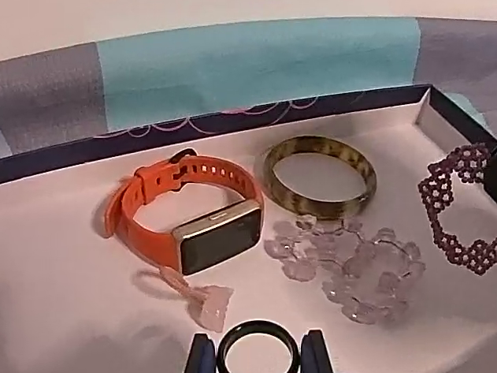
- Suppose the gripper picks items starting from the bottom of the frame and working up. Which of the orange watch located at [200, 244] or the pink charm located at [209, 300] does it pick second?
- The orange watch
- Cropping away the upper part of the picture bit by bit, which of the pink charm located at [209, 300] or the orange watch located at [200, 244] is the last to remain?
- The pink charm
